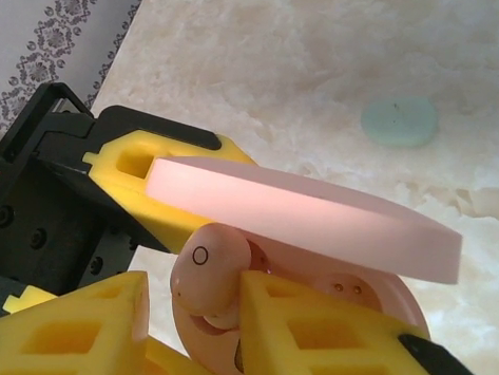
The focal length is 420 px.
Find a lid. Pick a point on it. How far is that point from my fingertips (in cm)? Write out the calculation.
Where the fingertips would meet: pixel (195, 291), depth ≈ 9.3 cm
Lid: pixel (343, 224), depth ≈ 6.3 cm
Ahead = object depth − fingertip depth = 6.3 − 9.3 = -3.0 cm
Right of the fingertips ≈ 2.2 cm
Down from the fingertips ≈ -2.2 cm
Total distance = √(ahead² + right² + down²) = √((-3.0)² + 2.2² + (-2.2)²) = 4.3 cm
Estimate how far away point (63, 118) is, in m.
0.140
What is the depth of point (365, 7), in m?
0.436
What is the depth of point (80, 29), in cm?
68.1
